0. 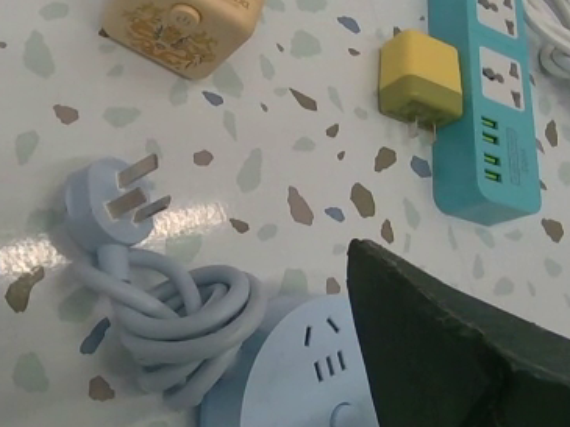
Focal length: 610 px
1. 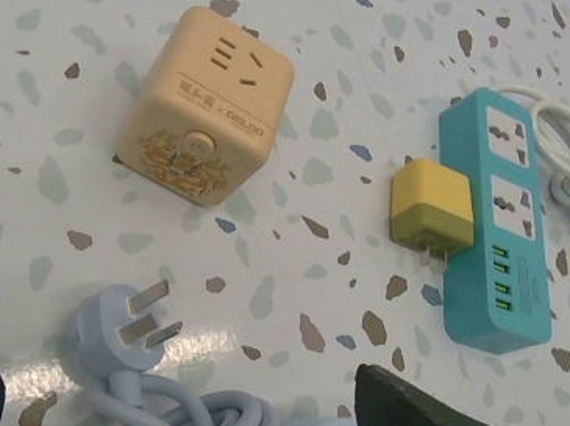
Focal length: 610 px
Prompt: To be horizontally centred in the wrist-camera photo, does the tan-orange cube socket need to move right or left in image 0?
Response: right

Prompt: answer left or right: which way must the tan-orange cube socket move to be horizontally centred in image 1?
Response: right

